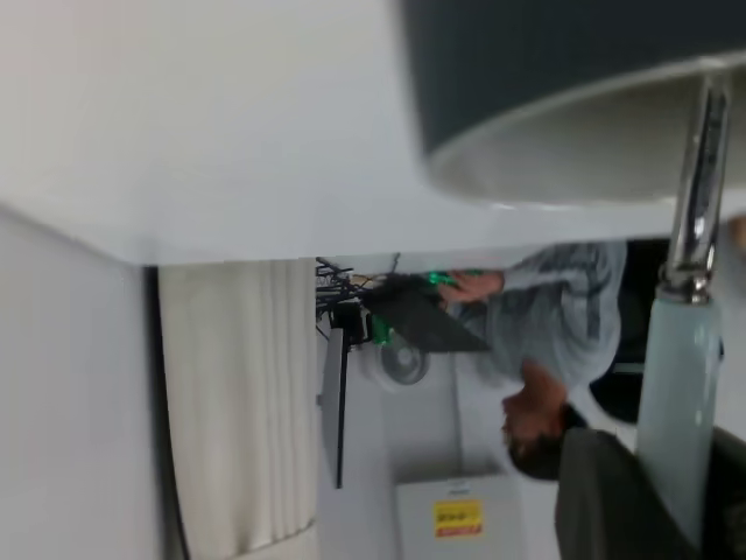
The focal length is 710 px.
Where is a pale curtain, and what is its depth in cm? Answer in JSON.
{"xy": [239, 408], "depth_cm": 80.8}
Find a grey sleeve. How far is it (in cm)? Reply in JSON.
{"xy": [548, 316], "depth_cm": 187.6}
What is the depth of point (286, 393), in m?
0.85
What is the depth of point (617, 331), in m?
1.84
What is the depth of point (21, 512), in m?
0.50
